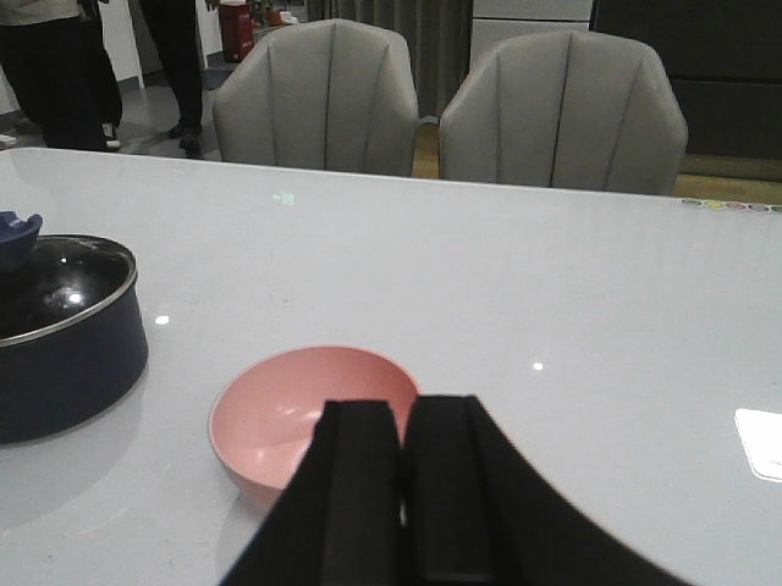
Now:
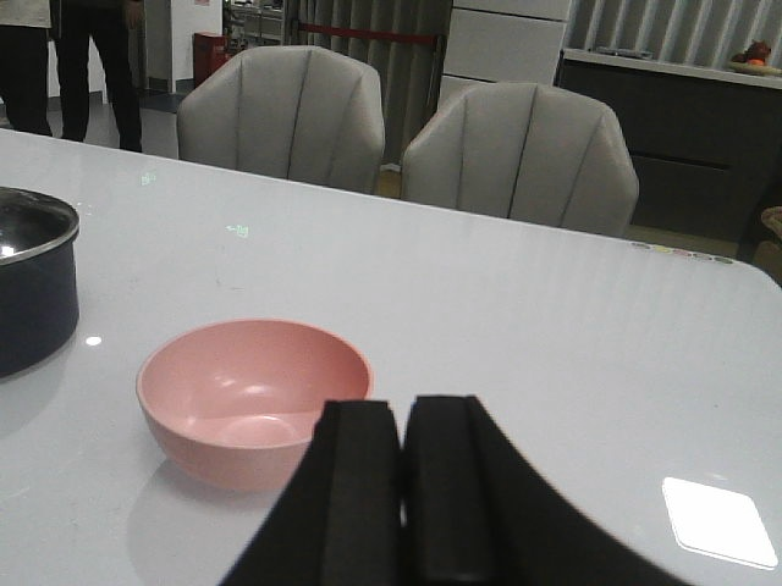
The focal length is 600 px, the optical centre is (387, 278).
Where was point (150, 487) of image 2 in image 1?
[231, 520]
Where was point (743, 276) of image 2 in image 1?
out of view
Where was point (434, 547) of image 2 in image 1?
on the gripper
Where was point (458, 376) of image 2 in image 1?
[508, 375]
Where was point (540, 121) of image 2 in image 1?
[578, 71]
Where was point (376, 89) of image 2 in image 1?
[405, 55]
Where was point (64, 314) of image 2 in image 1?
[135, 353]
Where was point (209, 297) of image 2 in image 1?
[263, 313]
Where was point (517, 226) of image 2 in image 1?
[560, 195]
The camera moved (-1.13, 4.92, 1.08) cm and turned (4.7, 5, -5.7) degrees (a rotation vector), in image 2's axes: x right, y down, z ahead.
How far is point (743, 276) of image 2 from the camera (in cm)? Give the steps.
Same point in image 1: out of view, so can't triangulate
Depth: about 78.7 cm
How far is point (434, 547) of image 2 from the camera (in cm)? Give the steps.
Same point in image 1: it moves with the camera, so can't triangulate
Depth: about 7.9 cm
